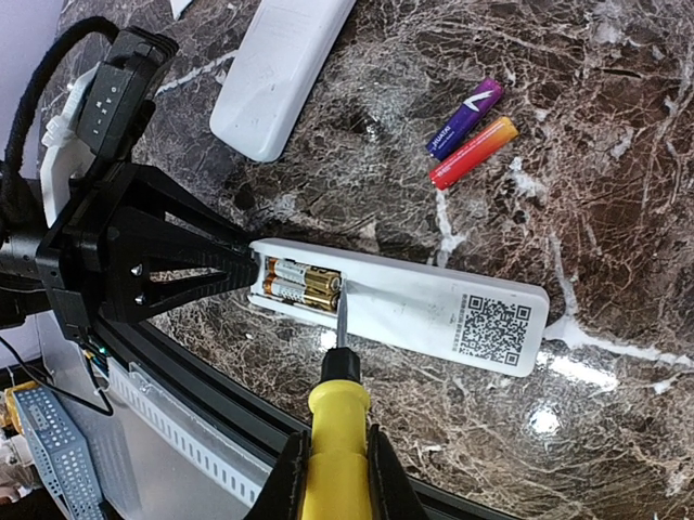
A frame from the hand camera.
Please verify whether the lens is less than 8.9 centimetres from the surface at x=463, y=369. No.
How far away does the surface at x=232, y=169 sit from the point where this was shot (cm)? 22.1 centimetres.
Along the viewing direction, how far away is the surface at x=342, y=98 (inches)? 7.0 inches.
